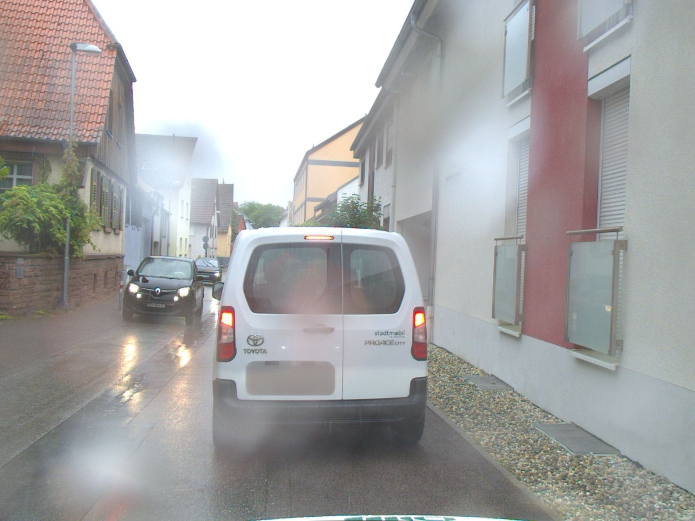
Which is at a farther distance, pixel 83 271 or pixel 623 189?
pixel 83 271

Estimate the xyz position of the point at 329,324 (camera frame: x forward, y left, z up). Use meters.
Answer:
(5.46, 0.13, -0.47)

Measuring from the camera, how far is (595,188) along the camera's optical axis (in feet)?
22.4

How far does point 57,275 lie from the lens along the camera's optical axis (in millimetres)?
17410

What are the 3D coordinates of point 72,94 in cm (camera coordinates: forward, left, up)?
(1740, 675, 389)

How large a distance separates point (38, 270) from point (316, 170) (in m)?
38.7

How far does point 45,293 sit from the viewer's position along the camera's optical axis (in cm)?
1693

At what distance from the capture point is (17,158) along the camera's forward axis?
18691 millimetres

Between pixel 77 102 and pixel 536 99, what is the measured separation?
15145 mm

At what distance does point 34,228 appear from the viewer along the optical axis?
16.6m

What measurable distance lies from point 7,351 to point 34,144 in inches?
367

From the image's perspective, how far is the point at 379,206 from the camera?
2088 centimetres

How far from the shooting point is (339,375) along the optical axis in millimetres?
5432

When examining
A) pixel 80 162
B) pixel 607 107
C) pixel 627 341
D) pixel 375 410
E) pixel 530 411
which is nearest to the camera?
pixel 375 410

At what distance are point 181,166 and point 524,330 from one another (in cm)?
4919

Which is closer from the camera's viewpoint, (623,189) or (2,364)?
(623,189)

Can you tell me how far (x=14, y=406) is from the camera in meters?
7.18

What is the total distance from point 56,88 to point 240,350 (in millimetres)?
17191

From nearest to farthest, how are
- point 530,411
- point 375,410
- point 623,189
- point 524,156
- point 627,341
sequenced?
1. point 375,410
2. point 627,341
3. point 623,189
4. point 530,411
5. point 524,156

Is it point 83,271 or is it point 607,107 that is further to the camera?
point 83,271

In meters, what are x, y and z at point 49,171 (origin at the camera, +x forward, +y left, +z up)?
(18.79, 7.90, 2.26)

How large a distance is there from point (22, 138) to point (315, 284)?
15.7 meters

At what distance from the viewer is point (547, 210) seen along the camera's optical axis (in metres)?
7.89
